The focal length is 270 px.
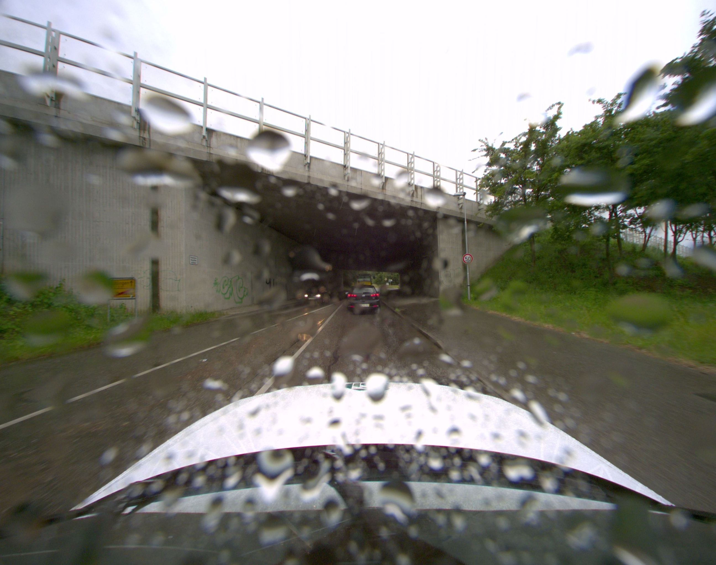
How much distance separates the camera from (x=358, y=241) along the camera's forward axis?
3135 cm

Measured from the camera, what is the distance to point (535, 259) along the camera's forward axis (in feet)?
69.0

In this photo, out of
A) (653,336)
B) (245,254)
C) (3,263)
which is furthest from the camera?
(245,254)

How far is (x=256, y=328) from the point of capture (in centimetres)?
947

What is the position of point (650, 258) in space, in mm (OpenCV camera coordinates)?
(23569, -1838, 21980)

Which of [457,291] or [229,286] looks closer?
[229,286]

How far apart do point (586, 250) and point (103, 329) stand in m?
28.6

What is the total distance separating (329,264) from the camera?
157ft

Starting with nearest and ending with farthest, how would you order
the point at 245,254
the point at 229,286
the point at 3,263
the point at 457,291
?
the point at 3,263 → the point at 229,286 → the point at 245,254 → the point at 457,291

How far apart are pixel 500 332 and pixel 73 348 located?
10824mm

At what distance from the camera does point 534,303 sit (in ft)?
36.7

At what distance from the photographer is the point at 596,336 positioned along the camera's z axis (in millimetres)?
6045

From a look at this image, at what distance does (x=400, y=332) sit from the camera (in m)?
8.02

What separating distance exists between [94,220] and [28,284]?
382 cm

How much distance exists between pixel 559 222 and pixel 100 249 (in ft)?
75.7

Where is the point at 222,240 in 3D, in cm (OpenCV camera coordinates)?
(-843, -238, 1605)

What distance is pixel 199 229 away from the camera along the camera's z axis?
14050mm

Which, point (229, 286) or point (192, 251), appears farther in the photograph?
point (229, 286)

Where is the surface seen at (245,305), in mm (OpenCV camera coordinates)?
(-7987, 1669, 18152)

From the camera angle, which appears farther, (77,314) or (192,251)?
(192,251)

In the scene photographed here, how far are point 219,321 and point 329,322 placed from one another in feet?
15.2

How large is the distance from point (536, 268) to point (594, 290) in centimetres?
682

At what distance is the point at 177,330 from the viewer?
9.49m
